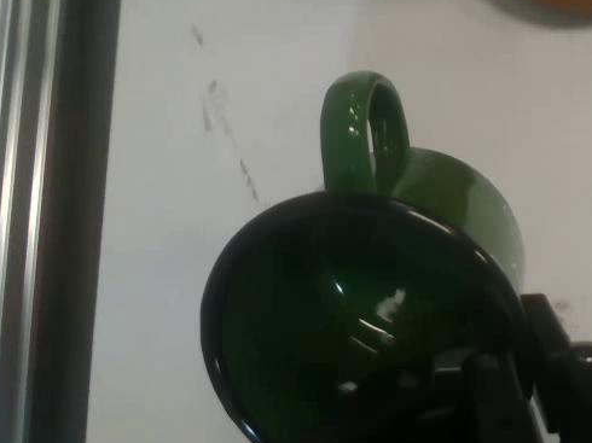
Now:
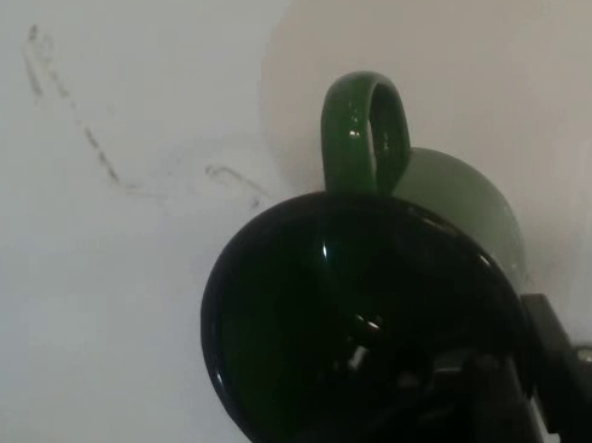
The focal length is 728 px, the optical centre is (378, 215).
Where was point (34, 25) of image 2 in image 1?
[214, 80]
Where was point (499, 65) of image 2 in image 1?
[566, 139]
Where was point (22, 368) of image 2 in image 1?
[151, 345]
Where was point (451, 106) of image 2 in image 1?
[526, 166]
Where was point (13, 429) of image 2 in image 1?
[133, 396]
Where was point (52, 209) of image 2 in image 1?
[202, 219]
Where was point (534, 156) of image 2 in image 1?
[587, 208]
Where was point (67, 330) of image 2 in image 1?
[195, 316]
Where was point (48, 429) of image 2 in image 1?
[163, 398]
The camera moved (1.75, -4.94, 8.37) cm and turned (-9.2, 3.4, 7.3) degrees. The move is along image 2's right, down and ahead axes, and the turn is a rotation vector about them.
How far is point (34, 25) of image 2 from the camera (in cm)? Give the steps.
In image 1: (214, 80)
Lens distortion: small
Without the rotation = (214, 80) rotated by (9.2, -3.4, -7.3) degrees = (135, -22)
Parallax in x = 135 − 34 = 101 px
Pixels from centre = 135 − 378 = -243 px
Depth = (focal length × move right − pixels from centre × move ahead) ÷ parallax = (728 × 1.75 − (-243) × 8.37) ÷ 101 = (1274 − (-2033.91)) ÷ 101 = 3307.91 ÷ 101 = 32.8 cm
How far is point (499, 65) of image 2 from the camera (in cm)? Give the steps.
In image 1: (566, 139)
Lens distortion: small
Without the rotation = (566, 139) rotated by (9.2, -3.4, -7.3) degrees = (507, -1)
Parallax in y = -1 − 65 = -66 px
Pixels from centre = -1 − 215 = -216 px
Depth = (focal length × move down − pixels from centre × move ahead) ÷ parallax = (728 × (-4.94) − (-216) × 8.37) ÷ (-66) = (-3596.32 − (-1807.92)) ÷ (-66) = -1788.4 ÷ (-66) = 27.1 cm
